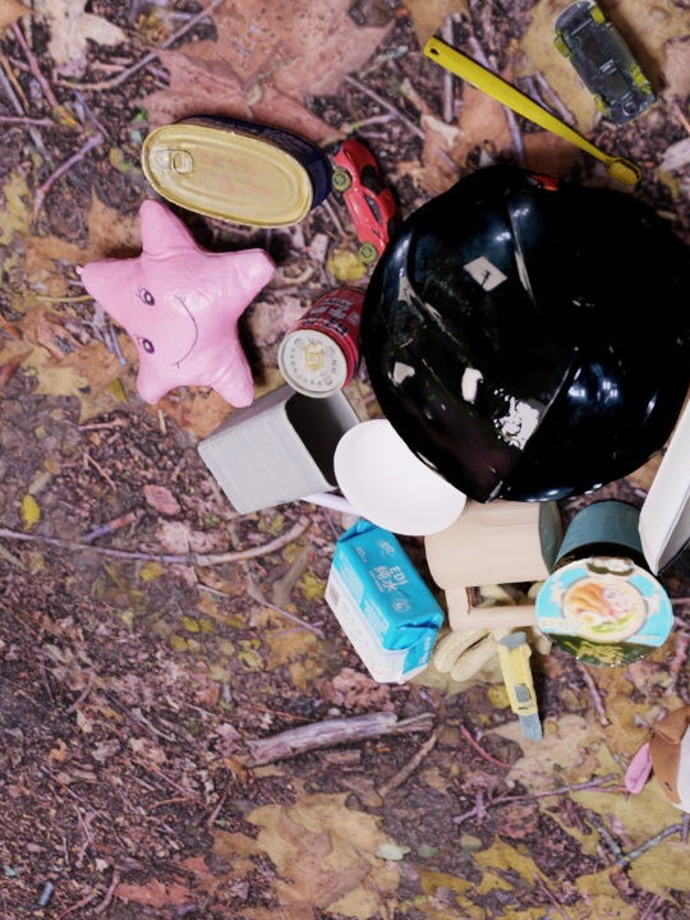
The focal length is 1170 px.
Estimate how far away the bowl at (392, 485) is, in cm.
100.8
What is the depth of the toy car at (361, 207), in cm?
93.6
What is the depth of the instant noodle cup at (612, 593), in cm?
100.0
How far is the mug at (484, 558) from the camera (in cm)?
104.3
